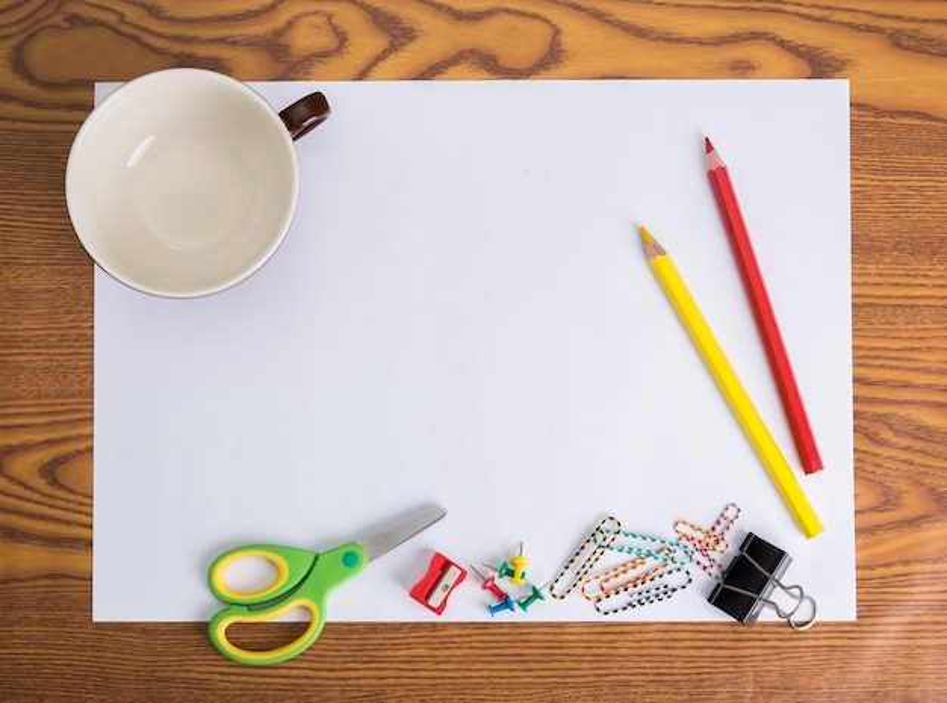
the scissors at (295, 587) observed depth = 765 millimetres
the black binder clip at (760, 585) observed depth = 764 millimetres
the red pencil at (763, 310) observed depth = 766 millimetres
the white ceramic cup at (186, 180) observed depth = 758 millimetres
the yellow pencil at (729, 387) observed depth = 766 millimetres
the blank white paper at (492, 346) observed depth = 774 millimetres
